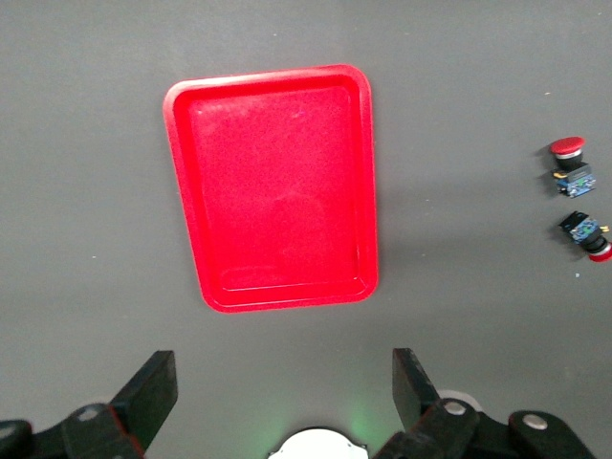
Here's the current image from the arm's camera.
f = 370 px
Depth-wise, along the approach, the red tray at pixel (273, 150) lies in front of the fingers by 14 in.
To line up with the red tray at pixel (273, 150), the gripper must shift left.
